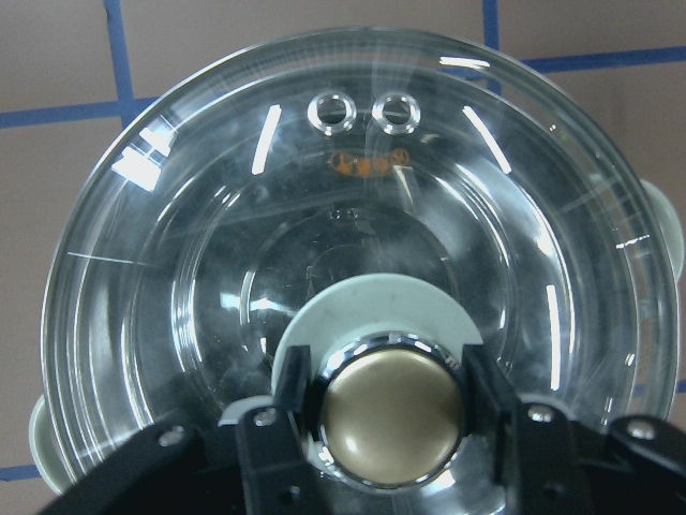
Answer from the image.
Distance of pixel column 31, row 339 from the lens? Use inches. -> 13.2 in
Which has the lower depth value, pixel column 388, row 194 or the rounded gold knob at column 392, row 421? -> the rounded gold knob at column 392, row 421
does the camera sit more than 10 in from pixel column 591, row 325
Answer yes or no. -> no
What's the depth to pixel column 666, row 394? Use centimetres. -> 17.9 cm
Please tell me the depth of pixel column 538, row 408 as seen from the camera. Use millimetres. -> 113 mm
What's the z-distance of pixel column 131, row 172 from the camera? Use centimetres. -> 17.3 cm
